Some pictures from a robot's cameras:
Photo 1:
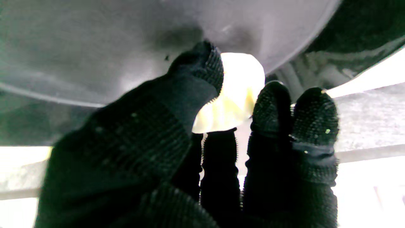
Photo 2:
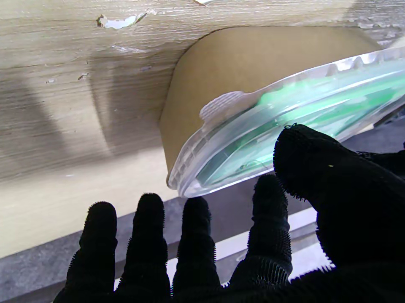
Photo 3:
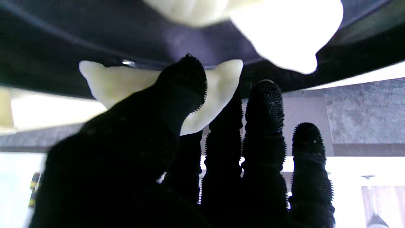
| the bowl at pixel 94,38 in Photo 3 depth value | 9.9 centimeters |
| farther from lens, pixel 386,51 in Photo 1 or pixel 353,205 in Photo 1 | pixel 353,205 in Photo 1 |
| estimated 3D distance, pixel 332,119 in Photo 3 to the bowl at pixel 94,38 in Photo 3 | 37.3 centimeters |
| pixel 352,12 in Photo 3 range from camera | 10.3 centimeters |
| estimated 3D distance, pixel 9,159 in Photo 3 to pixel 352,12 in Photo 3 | 87.3 centimeters |
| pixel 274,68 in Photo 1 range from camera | 15.1 centimeters |
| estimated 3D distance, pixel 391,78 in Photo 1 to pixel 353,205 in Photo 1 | 24.2 centimeters |
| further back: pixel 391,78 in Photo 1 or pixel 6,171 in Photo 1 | pixel 6,171 in Photo 1 |
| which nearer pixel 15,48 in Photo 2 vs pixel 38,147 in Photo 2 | pixel 15,48 in Photo 2 |
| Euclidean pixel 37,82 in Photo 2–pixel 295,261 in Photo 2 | 43.6 centimeters |
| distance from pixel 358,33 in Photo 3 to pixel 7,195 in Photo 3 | 89.4 centimeters |
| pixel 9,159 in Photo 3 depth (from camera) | 54.4 centimeters |
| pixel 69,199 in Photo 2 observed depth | 23.2 centimeters |
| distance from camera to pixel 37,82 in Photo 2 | 9.6 centimeters |
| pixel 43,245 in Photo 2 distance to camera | 35.4 centimeters |
